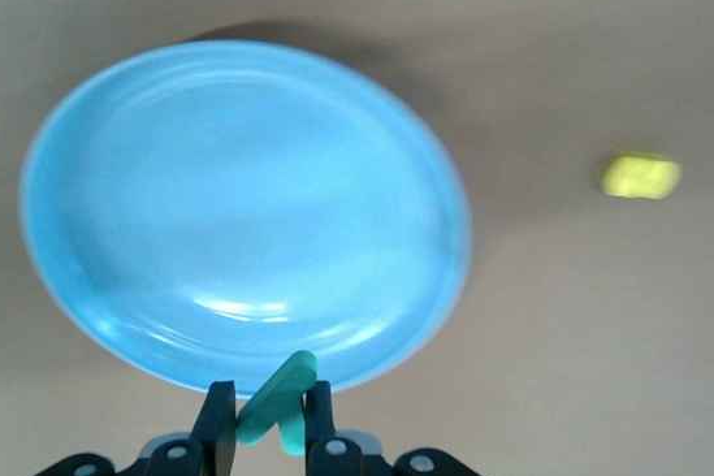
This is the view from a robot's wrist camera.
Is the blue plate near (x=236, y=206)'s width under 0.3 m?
Yep.

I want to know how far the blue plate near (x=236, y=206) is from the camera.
Maybe 23.8 cm.

